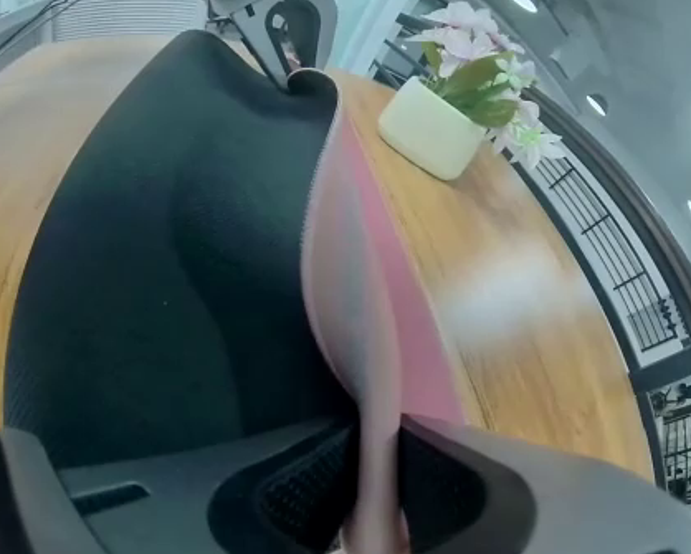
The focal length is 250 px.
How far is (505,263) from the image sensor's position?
24.5 cm

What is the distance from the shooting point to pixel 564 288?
29.8 cm

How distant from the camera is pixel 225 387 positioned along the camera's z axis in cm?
10.6

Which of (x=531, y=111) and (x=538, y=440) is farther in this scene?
(x=531, y=111)

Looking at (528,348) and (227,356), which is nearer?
(227,356)

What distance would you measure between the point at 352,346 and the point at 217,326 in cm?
6.7

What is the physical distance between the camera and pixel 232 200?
0.145m

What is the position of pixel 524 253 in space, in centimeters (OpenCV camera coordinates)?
(23.9, -3.4, 28.5)

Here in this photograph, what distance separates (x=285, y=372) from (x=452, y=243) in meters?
0.182

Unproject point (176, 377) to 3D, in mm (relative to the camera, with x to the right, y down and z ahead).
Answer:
(-80, 45, 101)

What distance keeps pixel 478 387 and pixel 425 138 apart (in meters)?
0.253

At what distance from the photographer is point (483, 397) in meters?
0.143

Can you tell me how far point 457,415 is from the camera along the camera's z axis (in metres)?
0.129

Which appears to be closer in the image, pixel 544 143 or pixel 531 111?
pixel 531 111

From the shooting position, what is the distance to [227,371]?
10.9cm

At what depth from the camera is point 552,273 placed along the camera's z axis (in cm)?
30.2

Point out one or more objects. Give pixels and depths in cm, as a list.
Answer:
- vase [433,129]: 24.0 cm

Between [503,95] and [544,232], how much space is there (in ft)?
1.044
